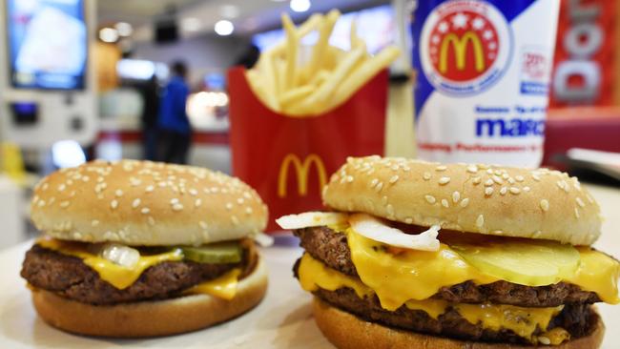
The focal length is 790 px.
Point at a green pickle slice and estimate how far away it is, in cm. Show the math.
Pixel: (523, 260)
Edge pixels: (450, 246), (578, 265)
Span in the image = √((578 − 450)² + (265 − 246)²) = 129 px
True span ≈ 4.6 cm
Distance from the camera = focal length × true span ÷ span in the image = 790 × 4.6 ÷ 129 = 28.2 cm
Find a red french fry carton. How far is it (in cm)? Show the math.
Pixel: (300, 144)
Edge pixels: (234, 161), (384, 119)
Span in the image = √((384 − 234)² + (161 − 119)²) = 156 px
True span ≈ 9.1 cm
Distance from the camera = focal length × true span ÷ span in the image = 790 × 9.1 ÷ 156 = 46.1 cm
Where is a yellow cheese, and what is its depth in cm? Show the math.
Pixel: (439, 307)
Edge pixels: (298, 273), (568, 336)
Span in the image = √((568 − 298)² + (336 − 273)²) = 277 px
True span ≈ 10.1 cm
Distance from the camera = focal length × true span ÷ span in the image = 790 × 10.1 ÷ 277 = 28.8 cm
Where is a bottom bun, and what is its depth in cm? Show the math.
Pixel: (151, 311)
Edge pixels: (46, 320), (259, 301)
Span in the image = √((259 − 46)² + (320 − 301)²) = 214 px
True span ≈ 9.0 cm
Distance from the camera = focal length × true span ÷ span in the image = 790 × 9.0 ÷ 214 = 33.2 cm
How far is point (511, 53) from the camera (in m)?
0.378
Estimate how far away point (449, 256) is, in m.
0.282
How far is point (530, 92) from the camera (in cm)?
38.4
